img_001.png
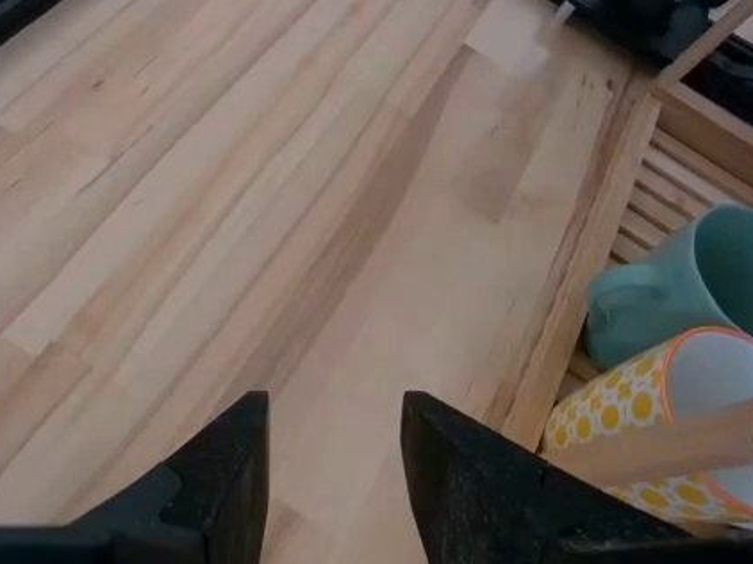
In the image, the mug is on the right.
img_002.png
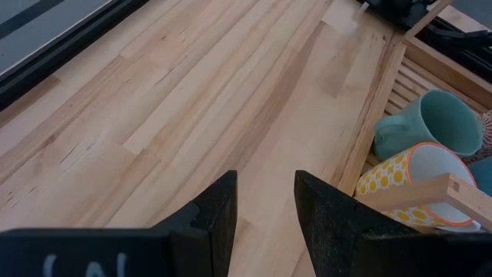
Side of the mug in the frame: right.
